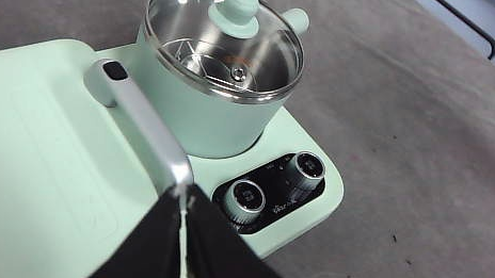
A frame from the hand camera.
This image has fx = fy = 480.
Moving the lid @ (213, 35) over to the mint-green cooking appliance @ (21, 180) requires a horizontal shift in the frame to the left.
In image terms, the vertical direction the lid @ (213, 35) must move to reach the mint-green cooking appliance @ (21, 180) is down.
